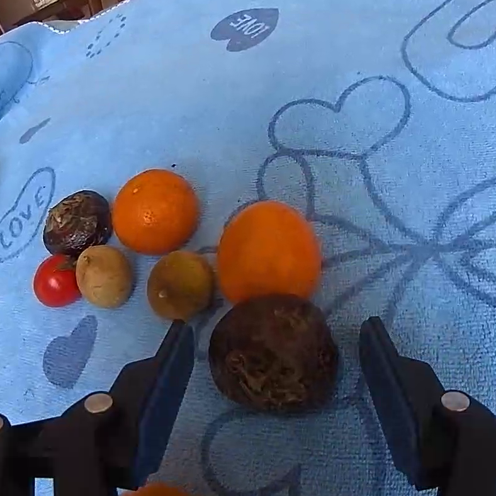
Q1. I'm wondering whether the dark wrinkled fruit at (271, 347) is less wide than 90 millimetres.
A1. yep

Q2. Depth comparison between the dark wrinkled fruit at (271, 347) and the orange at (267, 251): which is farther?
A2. the orange

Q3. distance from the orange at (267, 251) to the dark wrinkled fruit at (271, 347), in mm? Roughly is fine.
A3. about 33 millimetres

